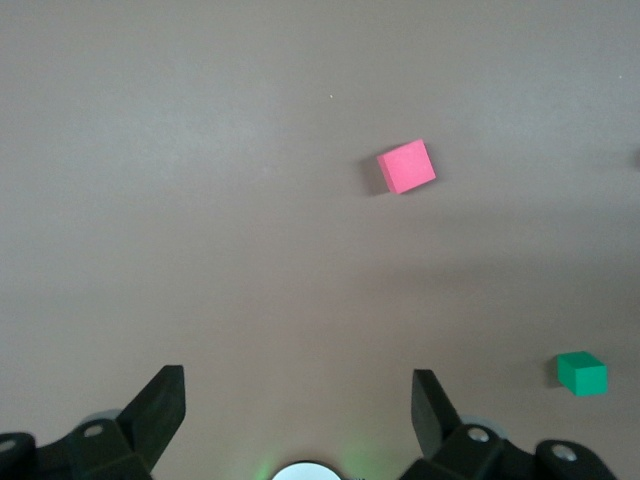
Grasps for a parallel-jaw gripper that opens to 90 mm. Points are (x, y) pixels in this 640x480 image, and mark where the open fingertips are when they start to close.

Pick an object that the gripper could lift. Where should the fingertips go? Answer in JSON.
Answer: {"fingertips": [[379, 178], [430, 155]]}

